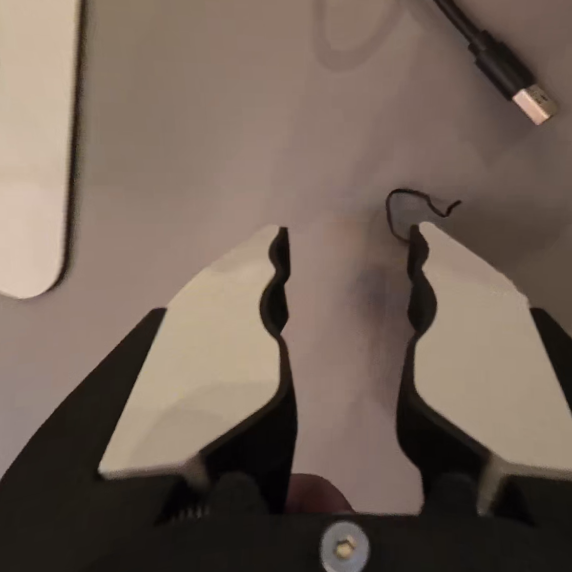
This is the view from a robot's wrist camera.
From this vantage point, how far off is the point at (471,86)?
0.133 meters
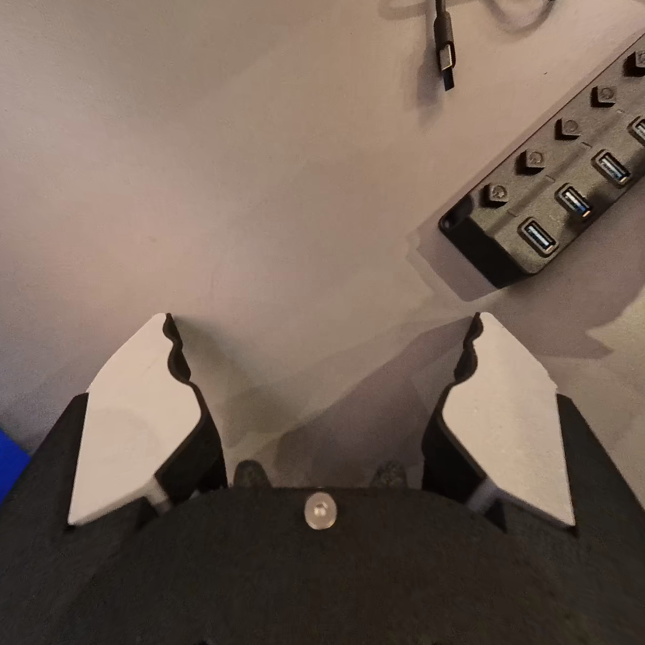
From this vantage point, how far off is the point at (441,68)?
0.128 meters
